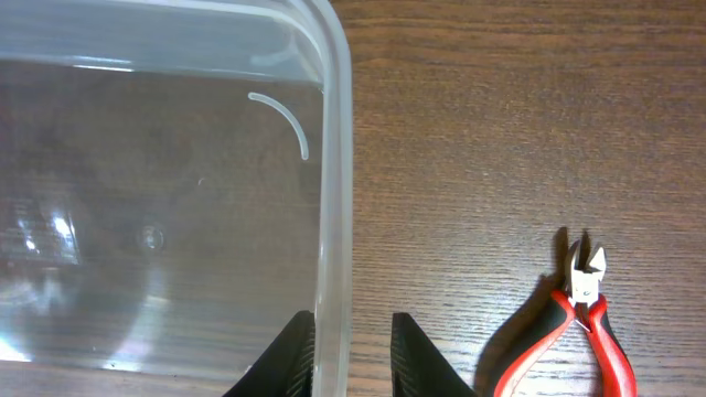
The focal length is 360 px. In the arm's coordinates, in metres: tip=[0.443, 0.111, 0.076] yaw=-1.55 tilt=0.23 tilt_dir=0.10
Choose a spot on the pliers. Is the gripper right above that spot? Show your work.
Pliers: at (577, 303)
Spot straight below the gripper: (354, 234)
Error right in the picture ~ 0.108 m
Error up in the picture ~ -0.031 m
Picture right, in the arm's axes = (cos(yaw), sin(yaw)) = (cos(-1.55), sin(-1.55)) = (0.021, -1.000)
Picture up, in the arm's axes = (-sin(yaw), cos(yaw)) = (1.000, 0.021)
Move = error right * picture right + error up * picture up = 0.108 * (0.021, -1.000) + (-0.031) * (1.000, 0.021) = (-0.029, -0.109) m
Goal = tip + move = (0.443, 0.111) + (-0.029, -0.109) = (0.414, 0.002) m
Distance to move = sqrt((-0.029)**2 + (-0.109)**2) = 0.113 m
Lined up (within 0.02 m)? 0.113 >= 0.02, so no
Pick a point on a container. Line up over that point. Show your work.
Container: at (178, 126)
Spot straight below the gripper: (354, 234)
Error right in the picture ~ -0.084 m
Error up in the picture ~ 0.053 m
Picture right, in the arm's axes = (cos(yaw), sin(yaw)) = (cos(-1.55), sin(-1.55)) = (0.021, -1.000)
Picture up, in the arm's axes = (-sin(yaw), cos(yaw)) = (1.000, 0.021)
Move = error right * picture right + error up * picture up = -0.084 * (0.021, -1.000) + 0.053 * (1.000, 0.021) = (0.051, 0.085) m
Goal = tip + move = (0.443, 0.111) + (0.051, 0.085) = (0.494, 0.196) m
Distance to move = sqrt(0.051**2 + 0.085**2) = 0.099 m
Lined up already (within 0.02 m)? 0.099 >= 0.02, so no
